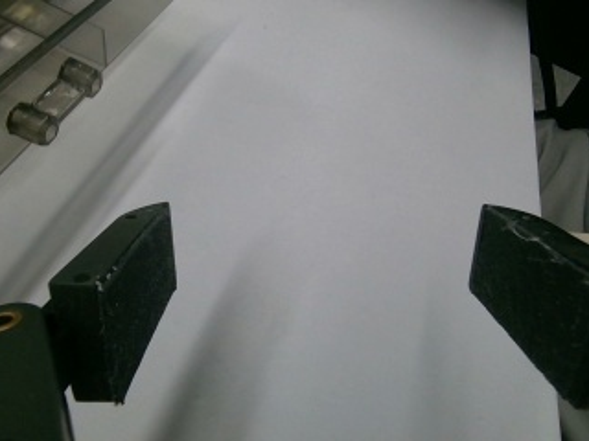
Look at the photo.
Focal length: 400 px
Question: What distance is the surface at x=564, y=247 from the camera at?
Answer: About 78 millimetres.

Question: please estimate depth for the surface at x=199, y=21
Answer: About 234 millimetres.

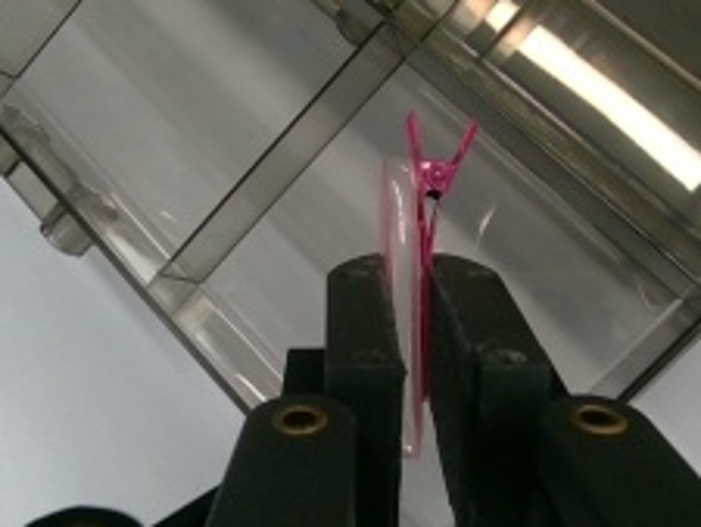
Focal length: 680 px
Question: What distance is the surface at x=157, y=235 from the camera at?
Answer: About 183 millimetres.

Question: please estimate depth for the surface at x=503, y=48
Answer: About 171 millimetres.

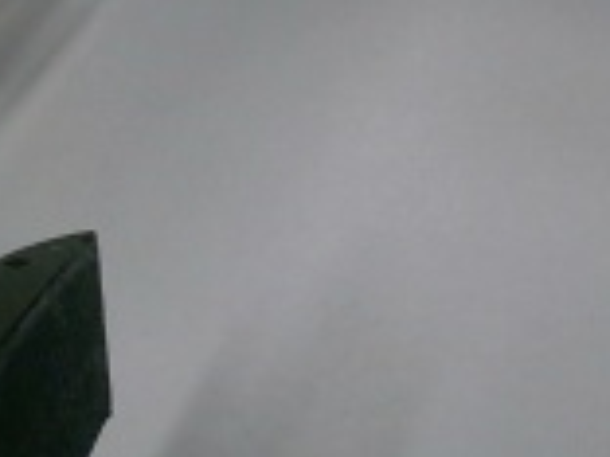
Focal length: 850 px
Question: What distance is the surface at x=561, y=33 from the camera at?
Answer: About 201 millimetres.

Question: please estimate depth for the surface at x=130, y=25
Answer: About 182 millimetres.

